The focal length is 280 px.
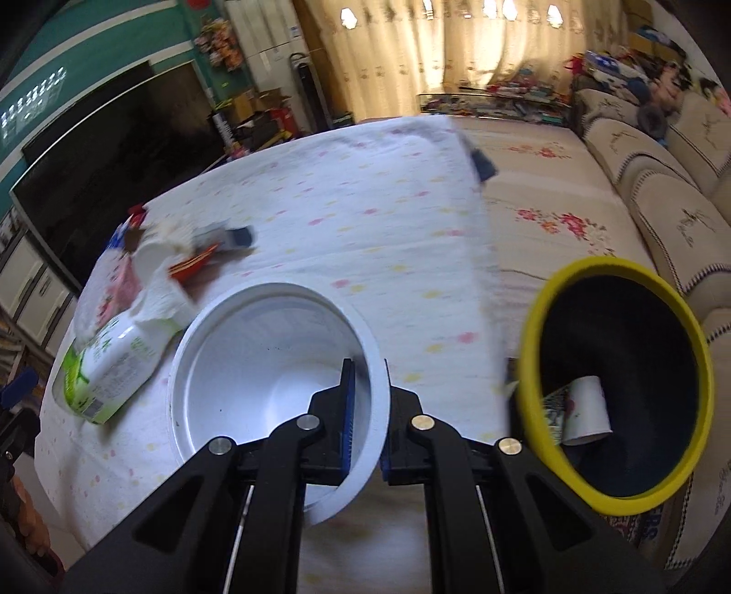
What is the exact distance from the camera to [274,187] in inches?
12.31

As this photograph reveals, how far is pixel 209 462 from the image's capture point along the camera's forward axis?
0.184 ft

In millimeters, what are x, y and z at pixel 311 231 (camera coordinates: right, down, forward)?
(-44, -58, 234)

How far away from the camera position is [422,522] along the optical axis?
0.094 m

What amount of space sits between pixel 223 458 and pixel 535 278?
0.898m

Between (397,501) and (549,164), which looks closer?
(397,501)

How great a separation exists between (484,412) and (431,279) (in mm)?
88

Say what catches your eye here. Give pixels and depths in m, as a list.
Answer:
- white paper cup (587,411): 0.248 m

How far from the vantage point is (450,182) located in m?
0.245

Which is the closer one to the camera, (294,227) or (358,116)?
(294,227)

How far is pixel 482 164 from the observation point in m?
0.370

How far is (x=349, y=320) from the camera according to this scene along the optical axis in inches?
3.44

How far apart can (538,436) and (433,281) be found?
0.402 feet

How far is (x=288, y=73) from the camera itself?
1703mm

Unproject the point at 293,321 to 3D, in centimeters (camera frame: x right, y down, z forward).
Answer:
(-2.9, 0.9, 11.5)

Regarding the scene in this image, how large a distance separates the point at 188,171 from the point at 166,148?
0.241m

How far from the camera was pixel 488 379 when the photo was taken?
130mm
